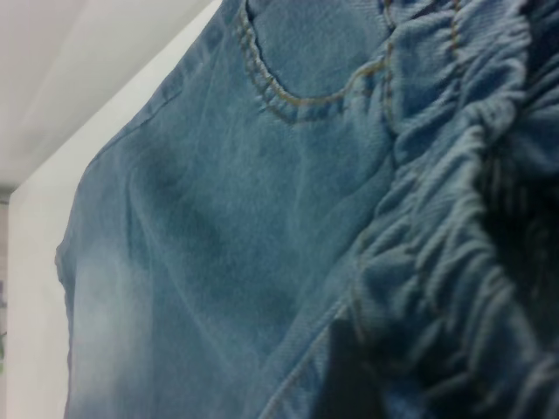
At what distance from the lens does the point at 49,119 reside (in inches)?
24.24

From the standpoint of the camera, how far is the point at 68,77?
51.7 cm

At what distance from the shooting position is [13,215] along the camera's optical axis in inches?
32.35

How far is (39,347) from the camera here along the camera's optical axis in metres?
0.642

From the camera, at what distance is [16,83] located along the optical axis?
525mm

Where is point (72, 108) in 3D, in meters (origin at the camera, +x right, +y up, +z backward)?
(-0.222, 0.117, -0.587)

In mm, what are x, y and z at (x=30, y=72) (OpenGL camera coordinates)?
(-231, 134, -506)

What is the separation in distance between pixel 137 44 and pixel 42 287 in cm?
35.0

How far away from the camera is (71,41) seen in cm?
45.5

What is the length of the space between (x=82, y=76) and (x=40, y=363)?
0.343 meters

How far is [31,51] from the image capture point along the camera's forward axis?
0.466m

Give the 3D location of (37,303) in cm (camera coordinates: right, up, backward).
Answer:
(-29.4, -11.0, -66.6)

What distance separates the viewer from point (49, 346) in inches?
24.14

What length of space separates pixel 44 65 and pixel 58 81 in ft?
0.108

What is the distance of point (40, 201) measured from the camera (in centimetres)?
70.8
